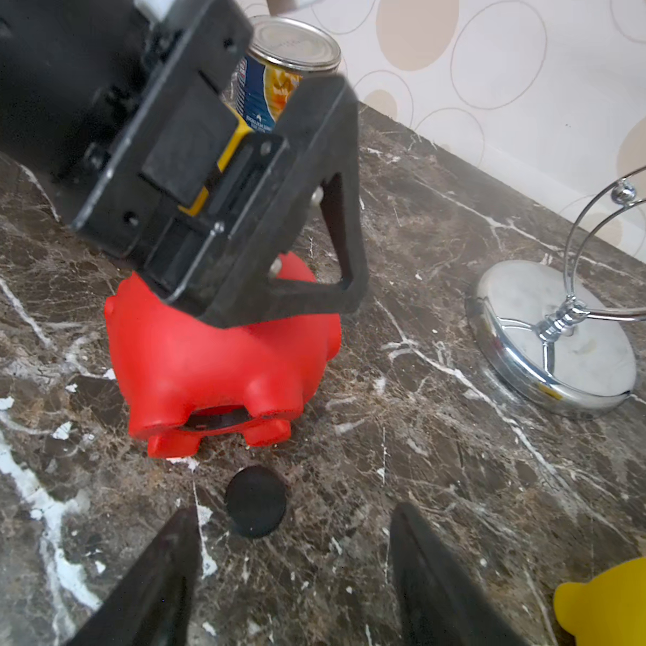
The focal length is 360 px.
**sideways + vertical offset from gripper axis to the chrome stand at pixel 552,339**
Right 8.4 inches, down 2.3 inches.

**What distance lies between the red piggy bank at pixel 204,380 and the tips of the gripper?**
Roughly 3.0 inches.

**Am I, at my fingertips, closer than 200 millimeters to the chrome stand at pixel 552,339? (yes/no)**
No.

